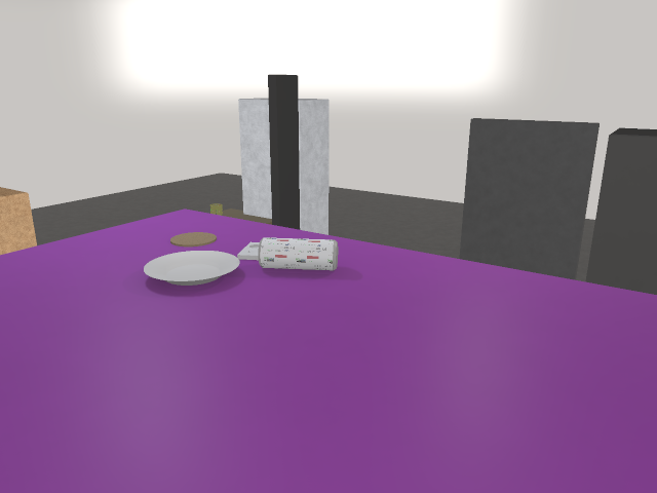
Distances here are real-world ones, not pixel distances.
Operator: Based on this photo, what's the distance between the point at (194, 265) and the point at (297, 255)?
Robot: 18.7cm
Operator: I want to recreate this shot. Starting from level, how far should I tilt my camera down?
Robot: 17 degrees
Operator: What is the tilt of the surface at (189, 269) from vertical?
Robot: 89 degrees
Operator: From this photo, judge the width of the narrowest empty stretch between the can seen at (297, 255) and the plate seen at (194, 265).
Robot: 3.2cm
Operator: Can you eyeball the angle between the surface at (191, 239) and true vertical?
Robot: 89 degrees
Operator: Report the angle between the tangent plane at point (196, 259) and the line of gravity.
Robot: 66 degrees
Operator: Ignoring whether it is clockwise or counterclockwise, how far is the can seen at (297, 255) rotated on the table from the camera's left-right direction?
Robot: 6 degrees
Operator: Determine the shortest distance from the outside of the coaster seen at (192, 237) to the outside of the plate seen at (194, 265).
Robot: 9.0cm
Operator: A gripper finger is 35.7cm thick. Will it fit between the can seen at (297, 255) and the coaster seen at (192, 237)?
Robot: no
